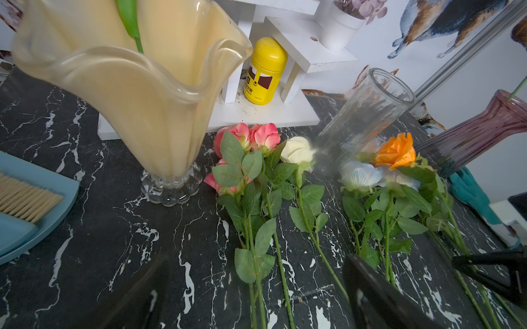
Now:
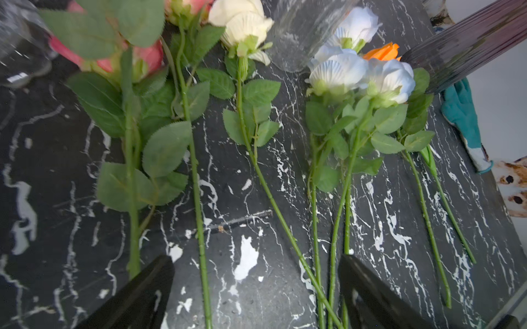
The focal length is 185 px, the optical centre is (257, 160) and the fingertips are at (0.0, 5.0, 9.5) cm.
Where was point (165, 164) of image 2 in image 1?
[262, 248]
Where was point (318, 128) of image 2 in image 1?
[355, 216]
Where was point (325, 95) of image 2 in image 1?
[355, 191]
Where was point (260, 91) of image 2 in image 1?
[312, 193]
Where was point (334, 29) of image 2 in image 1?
[356, 153]
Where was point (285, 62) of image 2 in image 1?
[322, 169]
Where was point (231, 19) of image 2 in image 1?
[292, 153]
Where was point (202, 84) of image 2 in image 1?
[276, 191]
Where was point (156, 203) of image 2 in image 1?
[259, 277]
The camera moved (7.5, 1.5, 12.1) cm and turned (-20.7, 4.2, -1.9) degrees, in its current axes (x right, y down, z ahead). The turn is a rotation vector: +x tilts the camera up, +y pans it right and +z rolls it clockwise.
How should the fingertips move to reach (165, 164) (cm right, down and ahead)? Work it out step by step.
In image 1: (262, 248)
Lens distortion: small
With the camera's turn undone = (262, 248) rotated by (20.7, -4.2, 1.9) degrees = (247, 175)
Disparity in x = 247 - 165 = 82 px
Pixels from centre = 247 - 257 = -10 px
Depth = (focal length * move right - pixels from centre * move ahead) / disparity = (185 * 7.5 - (-10) * 12.1) / 82 = (1387.5 - (-121)) / 82 = 1508.5 / 82 = 18.4 cm
Right of the camera = (x - centre x) * depth / focal length = (165 - 257) * 18.4 / 185 = -9.2 cm
Down from the camera = (y - centre y) * depth / focal length = (164 - 160) * 18.4 / 185 = 0.4 cm
From the fingertips = (right, down, depth) - fingertips = (-9.2, 0.4, 18.4) - (0.0, 5.0, 9.5) = (-9.2, -4.6, 8.9) cm
Is that point where the fingertips would close? no
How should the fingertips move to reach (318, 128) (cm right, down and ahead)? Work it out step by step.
In image 1: (355, 216)
Lens distortion: small, but non-square pixels can throw off triangulation
Estimated depth: about 26.0 cm
Right of the camera: about 8.5 cm
Down from the camera: about -4.2 cm
From the fingertips = (right, down, depth) - fingertips = (8.5, -4.2, 26.0) - (0.0, 5.0, 9.5) = (8.5, -9.2, 16.5) cm
Is that point where the fingertips would close? no
